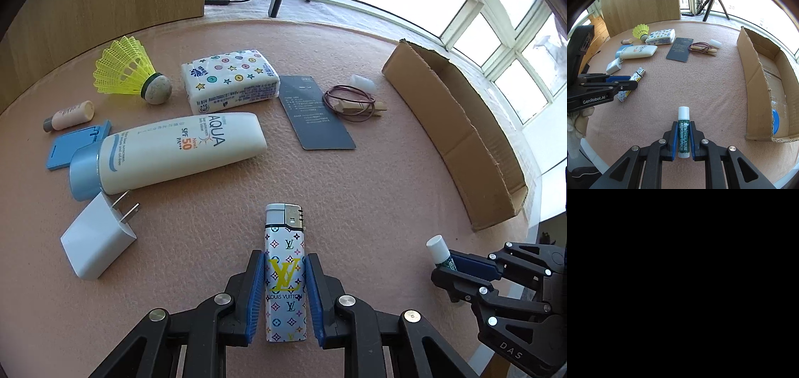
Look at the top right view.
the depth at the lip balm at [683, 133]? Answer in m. About 0.107 metres from the camera.
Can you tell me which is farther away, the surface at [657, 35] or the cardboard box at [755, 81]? The surface at [657, 35], I'd say.
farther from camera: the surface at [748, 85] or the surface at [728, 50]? I'd go with the surface at [728, 50].
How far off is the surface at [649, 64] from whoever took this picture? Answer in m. Close to 0.183 metres.
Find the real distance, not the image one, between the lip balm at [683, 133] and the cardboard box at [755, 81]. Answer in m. ~0.133 metres
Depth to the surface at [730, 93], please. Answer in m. Estimated at 0.141 metres.
